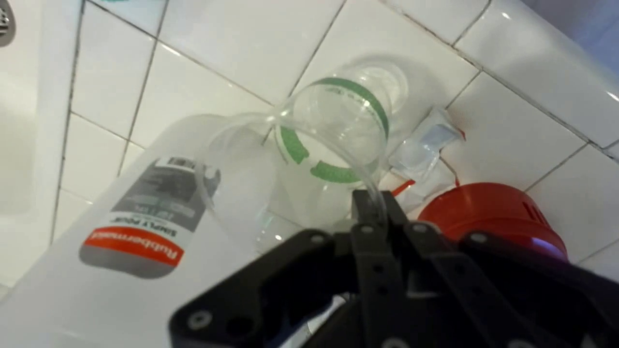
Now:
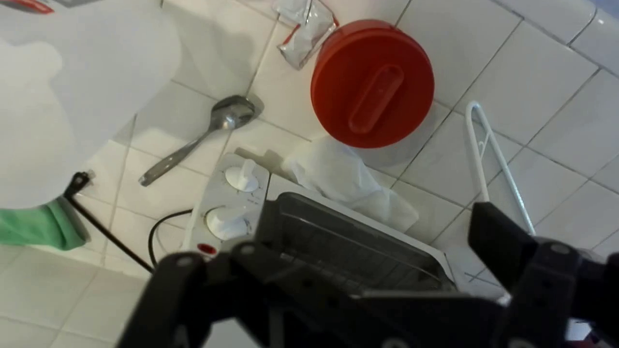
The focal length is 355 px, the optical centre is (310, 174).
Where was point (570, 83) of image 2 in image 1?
out of view
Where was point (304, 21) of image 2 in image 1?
[422, 180]
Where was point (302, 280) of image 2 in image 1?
on the gripper
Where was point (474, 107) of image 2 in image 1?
hidden
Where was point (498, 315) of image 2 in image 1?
on the gripper
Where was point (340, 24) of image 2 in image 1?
[460, 184]
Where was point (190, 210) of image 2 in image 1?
hidden
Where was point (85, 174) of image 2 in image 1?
hidden
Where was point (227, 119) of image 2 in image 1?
hidden
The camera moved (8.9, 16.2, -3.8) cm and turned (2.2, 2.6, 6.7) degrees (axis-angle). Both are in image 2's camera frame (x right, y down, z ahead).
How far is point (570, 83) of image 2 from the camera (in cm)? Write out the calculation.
Same point in image 1: out of view, so can't triangulate
Depth by eye ≈ 39.6 cm
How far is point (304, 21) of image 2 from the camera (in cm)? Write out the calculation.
Same point in image 1: (422, 180)
Lens distortion: small
Corrected for the turn = (422, 180) rotated by (-2.2, -2.6, -6.7) degrees = (405, 181)
Parallax in y = 181 − 21 = 160 px
Pixels from centre = 181 − 174 = 7 px
Depth = (focal length × move down − pixels from centre × move ahead) ÷ parallax = (355 × 16.2 − 7 × (-3.8)) ÷ 160 = (5751 − (-26.6)) ÷ 160 = 5777.6 ÷ 160 = 36.1 cm
